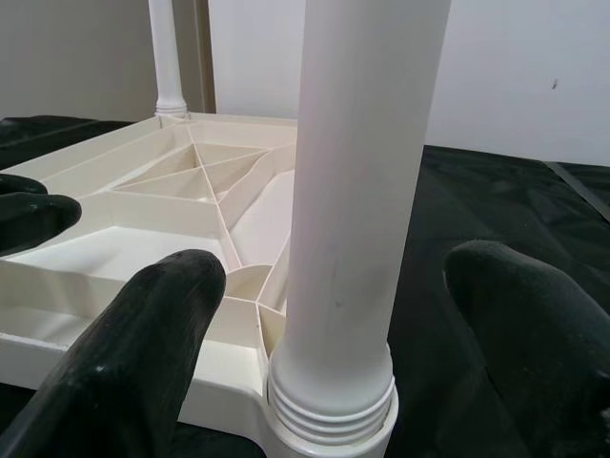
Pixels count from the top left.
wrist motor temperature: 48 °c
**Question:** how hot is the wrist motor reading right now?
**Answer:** 48 °c

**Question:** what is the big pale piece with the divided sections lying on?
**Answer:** it's lying on a black, sheet-like surface.

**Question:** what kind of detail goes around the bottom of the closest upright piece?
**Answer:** raised rings

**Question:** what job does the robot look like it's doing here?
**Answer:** putting together plastic furniture

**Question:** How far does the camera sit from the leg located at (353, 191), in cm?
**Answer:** 10.8 cm

